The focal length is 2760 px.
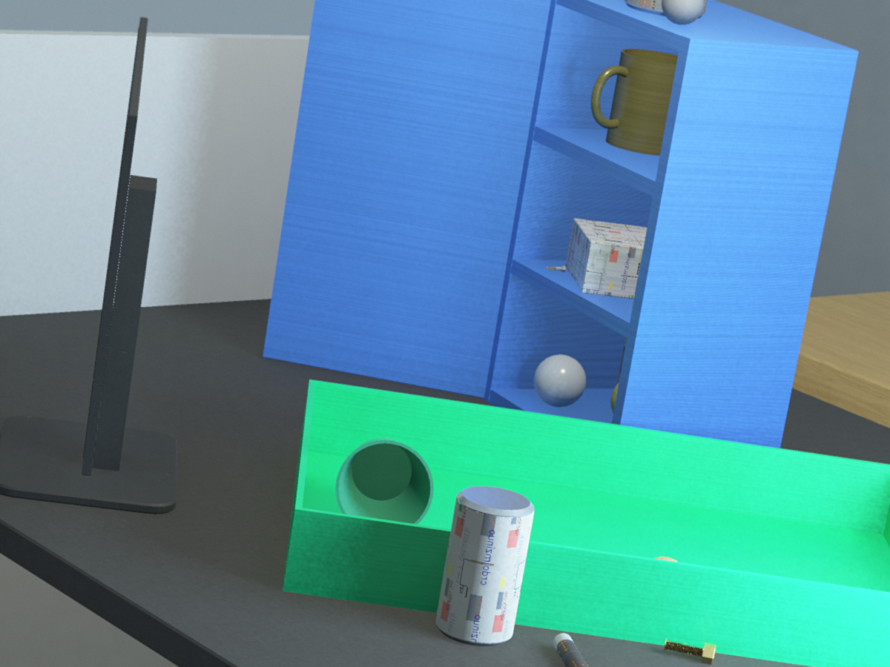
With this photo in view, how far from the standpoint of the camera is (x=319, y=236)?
300.9 centimetres

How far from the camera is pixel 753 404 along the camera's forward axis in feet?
9.448

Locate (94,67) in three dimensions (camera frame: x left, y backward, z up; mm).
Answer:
(386, -3036, 294)

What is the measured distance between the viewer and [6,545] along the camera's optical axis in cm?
241.7

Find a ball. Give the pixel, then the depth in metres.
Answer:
[559, 380], 2.962 metres

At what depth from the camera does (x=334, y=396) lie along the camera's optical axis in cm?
272.9

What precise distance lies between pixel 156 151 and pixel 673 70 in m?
0.626

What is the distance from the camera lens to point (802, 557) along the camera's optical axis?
266.5 centimetres

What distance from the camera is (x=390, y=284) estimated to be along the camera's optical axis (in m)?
3.012

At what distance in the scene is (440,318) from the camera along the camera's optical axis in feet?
9.889

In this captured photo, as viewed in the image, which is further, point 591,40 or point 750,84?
point 591,40

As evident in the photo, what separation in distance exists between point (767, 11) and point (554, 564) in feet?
15.603

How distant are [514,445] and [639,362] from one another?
6.24 inches

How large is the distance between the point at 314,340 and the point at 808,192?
57.7 cm

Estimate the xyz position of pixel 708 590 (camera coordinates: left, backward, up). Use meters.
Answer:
(-0.227, -2.370, -0.221)

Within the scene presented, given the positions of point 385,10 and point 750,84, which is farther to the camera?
point 385,10

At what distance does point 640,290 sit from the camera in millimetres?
2772

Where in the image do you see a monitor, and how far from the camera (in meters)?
(119, 455), 2.566 meters

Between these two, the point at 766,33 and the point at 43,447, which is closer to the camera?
the point at 43,447
